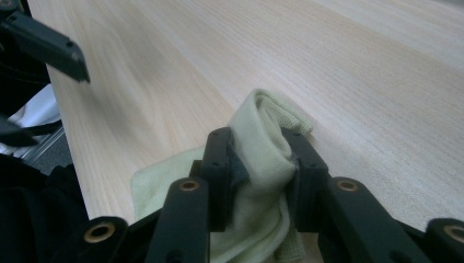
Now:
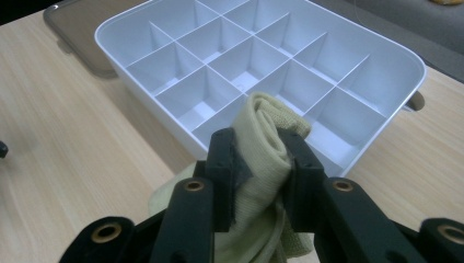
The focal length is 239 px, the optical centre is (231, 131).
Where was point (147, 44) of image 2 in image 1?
out of view
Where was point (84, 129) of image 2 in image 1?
out of view
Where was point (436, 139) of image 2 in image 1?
out of view
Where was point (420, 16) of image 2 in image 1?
out of view
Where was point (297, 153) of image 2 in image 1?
on the gripper
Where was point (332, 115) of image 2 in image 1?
out of view
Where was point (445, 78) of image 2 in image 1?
out of view
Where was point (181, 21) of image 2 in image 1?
out of view
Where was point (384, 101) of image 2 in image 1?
out of view
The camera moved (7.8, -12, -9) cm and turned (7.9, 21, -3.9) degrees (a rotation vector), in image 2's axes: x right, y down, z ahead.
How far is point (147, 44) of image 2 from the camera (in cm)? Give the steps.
Same point in image 1: out of view, so can't triangulate
Estimated depth ≈ 32.9 cm
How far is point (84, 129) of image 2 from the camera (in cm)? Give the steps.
Same point in image 1: out of view, so can't triangulate
Estimated depth ≈ 29.5 cm
